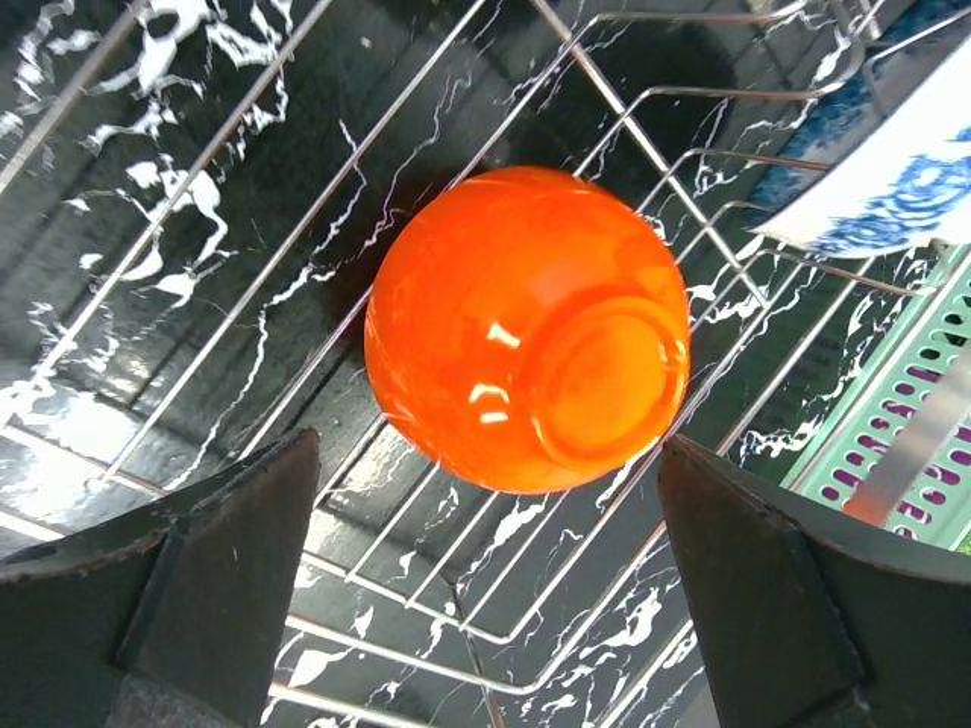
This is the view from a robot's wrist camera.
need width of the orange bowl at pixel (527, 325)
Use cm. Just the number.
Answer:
9.9
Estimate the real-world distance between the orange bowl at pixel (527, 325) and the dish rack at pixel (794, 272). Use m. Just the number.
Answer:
0.215
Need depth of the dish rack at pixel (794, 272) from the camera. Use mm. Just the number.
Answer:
306
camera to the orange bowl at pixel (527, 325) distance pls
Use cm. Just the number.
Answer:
15.4
